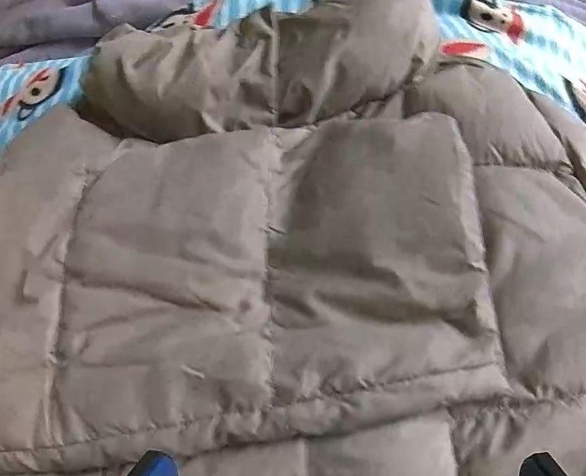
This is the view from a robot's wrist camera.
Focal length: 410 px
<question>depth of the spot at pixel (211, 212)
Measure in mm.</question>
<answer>Approximately 179 mm.</answer>
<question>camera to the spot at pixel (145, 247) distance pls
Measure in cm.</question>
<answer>Approximately 17.6 cm.</answer>
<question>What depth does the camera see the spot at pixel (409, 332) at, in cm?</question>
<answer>Approximately 15.0 cm.</answer>
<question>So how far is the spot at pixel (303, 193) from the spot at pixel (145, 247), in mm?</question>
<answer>Approximately 74 mm.</answer>
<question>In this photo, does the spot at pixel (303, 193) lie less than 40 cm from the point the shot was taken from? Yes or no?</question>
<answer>Yes.</answer>
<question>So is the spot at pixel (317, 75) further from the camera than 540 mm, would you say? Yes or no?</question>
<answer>No.</answer>
